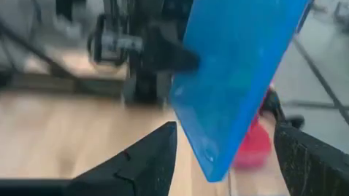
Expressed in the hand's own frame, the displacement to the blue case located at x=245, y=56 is 0.018 meters right, 0.026 meters up and 0.068 meters forward.
